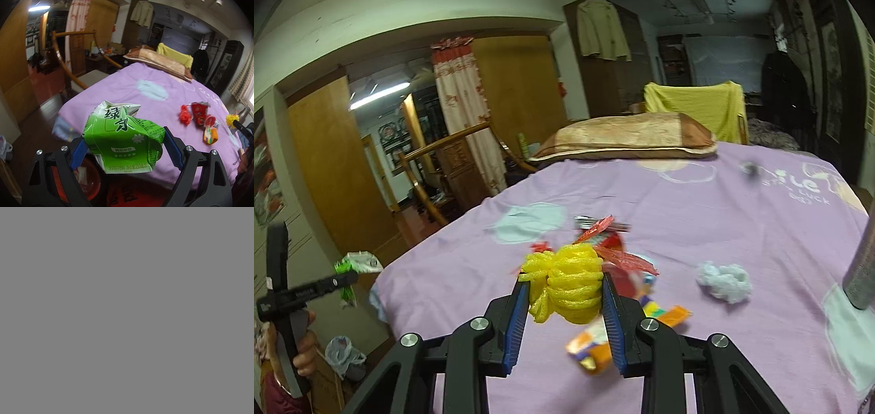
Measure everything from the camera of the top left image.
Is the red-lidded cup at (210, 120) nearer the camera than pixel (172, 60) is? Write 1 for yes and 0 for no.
1

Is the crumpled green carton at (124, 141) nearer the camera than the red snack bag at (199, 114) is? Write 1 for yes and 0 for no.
1

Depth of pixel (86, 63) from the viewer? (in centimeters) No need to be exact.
about 164 cm

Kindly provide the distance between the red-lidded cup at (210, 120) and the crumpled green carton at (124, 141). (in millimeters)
about 377 mm

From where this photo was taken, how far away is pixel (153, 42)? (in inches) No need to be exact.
about 180 in

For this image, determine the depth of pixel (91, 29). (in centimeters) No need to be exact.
about 147 cm

